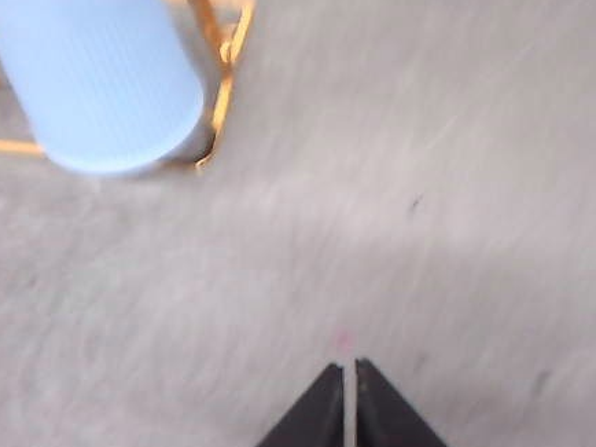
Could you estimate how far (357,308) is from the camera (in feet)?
0.961

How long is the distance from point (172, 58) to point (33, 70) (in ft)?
0.183

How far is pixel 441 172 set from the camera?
324 mm

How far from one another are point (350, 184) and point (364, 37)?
10.6cm

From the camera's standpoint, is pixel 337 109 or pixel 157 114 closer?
pixel 157 114

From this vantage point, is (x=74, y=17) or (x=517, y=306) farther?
(x=517, y=306)

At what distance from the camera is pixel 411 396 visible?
26.9 cm

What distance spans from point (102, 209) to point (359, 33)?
0.182 m

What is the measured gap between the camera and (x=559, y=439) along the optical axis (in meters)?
0.251

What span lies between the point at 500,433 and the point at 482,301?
0.197 feet

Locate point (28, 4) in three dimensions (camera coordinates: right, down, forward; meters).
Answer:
(-0.096, -0.078, 0.234)

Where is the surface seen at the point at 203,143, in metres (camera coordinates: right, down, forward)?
(-0.052, -0.044, 0.353)

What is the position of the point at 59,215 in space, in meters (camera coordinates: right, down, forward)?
(-0.126, -0.004, 0.342)

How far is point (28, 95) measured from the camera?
0.275 metres

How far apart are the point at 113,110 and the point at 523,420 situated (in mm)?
219

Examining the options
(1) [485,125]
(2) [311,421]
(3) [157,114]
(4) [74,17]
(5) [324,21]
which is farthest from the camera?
(5) [324,21]

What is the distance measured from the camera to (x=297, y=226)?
1.049 ft

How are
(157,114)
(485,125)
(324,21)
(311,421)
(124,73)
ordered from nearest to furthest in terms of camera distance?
(311,421) → (124,73) → (157,114) → (485,125) → (324,21)

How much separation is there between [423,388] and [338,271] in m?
0.070

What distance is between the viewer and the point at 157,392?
0.287m

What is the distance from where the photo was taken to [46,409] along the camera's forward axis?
0.290 meters

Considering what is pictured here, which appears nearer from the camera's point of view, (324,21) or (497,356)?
(497,356)

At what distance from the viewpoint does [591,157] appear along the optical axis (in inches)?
12.42
